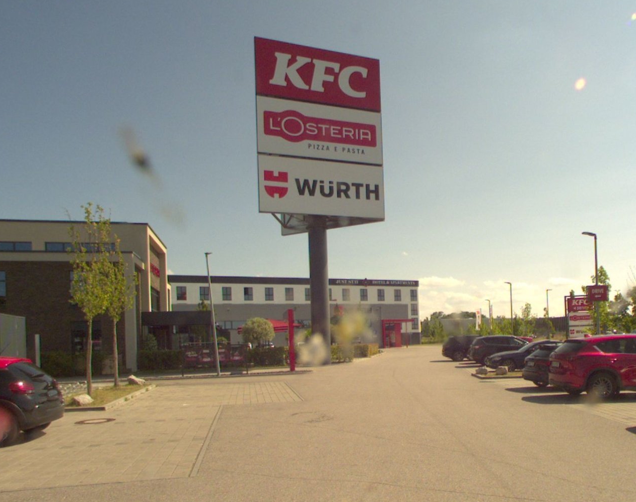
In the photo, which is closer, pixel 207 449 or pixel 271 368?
pixel 207 449

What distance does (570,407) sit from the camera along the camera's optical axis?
9.92 m

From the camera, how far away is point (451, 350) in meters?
31.7

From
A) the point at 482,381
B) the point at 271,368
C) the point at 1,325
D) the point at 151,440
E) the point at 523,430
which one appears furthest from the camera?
the point at 271,368

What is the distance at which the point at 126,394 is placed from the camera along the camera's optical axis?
1580cm

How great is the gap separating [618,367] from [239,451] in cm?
942

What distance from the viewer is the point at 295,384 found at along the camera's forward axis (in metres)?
18.6

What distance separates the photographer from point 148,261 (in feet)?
112

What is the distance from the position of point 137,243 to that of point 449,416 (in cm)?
2888

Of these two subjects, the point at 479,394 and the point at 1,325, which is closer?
the point at 479,394

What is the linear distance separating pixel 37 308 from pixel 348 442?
1074 inches

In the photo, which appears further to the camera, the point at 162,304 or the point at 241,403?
the point at 162,304

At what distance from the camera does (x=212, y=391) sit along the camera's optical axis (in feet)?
55.8

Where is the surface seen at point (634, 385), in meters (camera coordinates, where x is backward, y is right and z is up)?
(-10.86, 7.83, -3.20)

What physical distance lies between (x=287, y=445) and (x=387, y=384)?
35.0ft

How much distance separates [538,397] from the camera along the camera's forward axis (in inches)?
465

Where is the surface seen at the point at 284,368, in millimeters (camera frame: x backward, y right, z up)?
(-28987, -1892, -6987)

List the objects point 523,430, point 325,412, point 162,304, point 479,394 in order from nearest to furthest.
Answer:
point 523,430 < point 325,412 < point 479,394 < point 162,304

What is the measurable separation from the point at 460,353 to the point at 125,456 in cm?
2780

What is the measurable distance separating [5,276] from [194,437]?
2602cm

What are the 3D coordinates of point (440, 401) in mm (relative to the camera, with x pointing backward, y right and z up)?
(-11827, 3177, -3795)

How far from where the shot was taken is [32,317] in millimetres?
29272

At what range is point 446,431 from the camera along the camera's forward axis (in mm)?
7765
